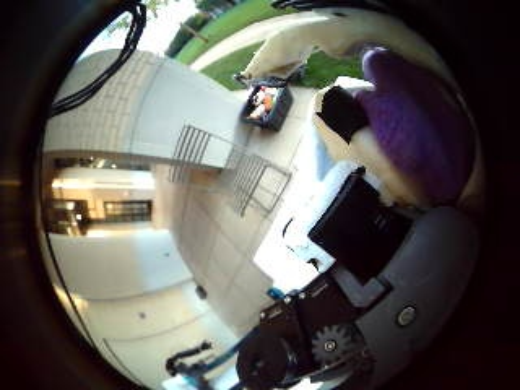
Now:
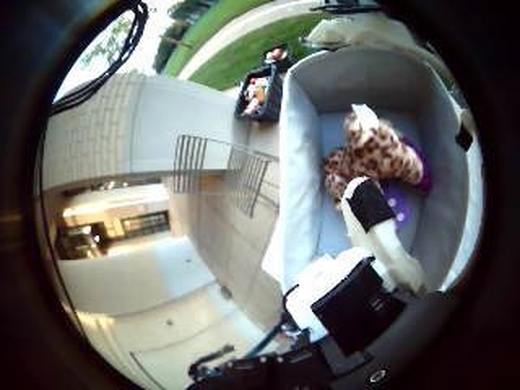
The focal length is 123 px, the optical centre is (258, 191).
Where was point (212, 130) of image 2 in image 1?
[216, 127]
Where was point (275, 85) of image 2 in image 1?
[283, 96]
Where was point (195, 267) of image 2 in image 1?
[173, 262]
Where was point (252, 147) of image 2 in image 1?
[251, 150]
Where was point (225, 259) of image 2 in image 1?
[205, 257]
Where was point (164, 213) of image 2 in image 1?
[148, 203]
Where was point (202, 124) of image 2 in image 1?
[208, 118]
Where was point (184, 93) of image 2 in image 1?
[196, 84]
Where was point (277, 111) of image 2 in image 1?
[280, 121]
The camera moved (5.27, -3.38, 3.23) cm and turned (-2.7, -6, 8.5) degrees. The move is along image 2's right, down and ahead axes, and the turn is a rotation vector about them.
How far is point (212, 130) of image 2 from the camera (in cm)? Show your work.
Match in image 1: (216, 127)
Lens distortion: too large to triangulate
Estimated depth ≈ 105.2 cm
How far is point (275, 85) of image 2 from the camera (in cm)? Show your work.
Match in image 1: (283, 96)
Lens distortion: too large to triangulate
Estimated depth ≈ 88.8 cm
